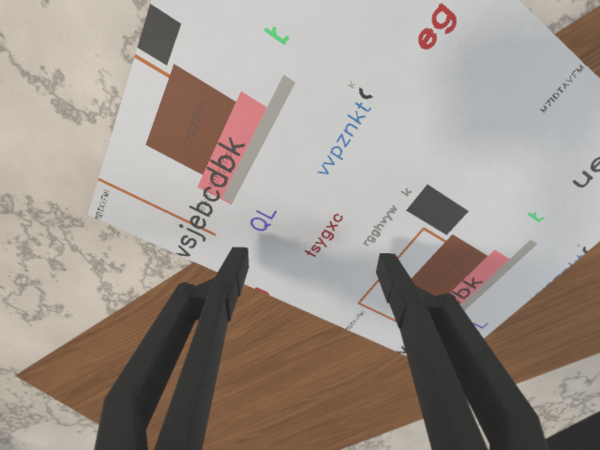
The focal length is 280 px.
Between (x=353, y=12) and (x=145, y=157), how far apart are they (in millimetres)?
130

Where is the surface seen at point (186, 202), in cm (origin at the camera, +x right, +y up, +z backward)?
(-6.9, 1.4, -16.8)

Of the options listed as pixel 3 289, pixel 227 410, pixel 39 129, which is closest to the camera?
pixel 39 129

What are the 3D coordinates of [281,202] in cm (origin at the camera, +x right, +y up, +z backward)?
(-1.1, 1.4, -16.9)

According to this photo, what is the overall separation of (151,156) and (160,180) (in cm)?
1.4

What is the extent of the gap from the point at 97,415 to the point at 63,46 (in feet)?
0.98

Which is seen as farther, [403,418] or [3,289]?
[403,418]

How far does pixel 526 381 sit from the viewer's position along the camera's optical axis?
251 millimetres

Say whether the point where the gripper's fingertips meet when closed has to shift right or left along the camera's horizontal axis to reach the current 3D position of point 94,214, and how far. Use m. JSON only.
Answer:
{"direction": "left", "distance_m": 0.134}

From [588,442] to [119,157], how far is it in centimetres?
64.5

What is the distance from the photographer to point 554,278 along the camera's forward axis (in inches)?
7.84

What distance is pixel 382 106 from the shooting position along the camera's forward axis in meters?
0.15

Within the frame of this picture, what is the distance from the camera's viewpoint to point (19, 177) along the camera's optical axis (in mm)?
160

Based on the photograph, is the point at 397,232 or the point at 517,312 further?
the point at 517,312

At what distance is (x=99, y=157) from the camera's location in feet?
0.51

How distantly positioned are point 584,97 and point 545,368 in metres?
0.23

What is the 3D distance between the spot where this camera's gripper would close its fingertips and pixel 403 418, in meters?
0.22

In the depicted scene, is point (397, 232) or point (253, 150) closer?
point (253, 150)

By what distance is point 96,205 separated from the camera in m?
0.17

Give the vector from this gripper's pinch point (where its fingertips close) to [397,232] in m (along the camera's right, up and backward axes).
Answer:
(0.056, 0.015, -0.022)

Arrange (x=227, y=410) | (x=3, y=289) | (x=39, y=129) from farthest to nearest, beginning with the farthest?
(x=227, y=410) > (x=3, y=289) > (x=39, y=129)

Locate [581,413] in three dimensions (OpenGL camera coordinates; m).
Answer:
(0.280, -0.188, -0.275)

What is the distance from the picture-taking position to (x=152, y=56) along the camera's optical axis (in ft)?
0.44

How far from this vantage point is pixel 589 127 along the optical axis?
0.504 ft

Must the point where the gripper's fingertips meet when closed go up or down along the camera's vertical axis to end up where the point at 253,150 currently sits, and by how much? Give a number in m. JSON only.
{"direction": "up", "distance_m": 0.062}

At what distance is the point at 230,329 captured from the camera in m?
0.21

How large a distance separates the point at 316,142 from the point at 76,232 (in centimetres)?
16.2
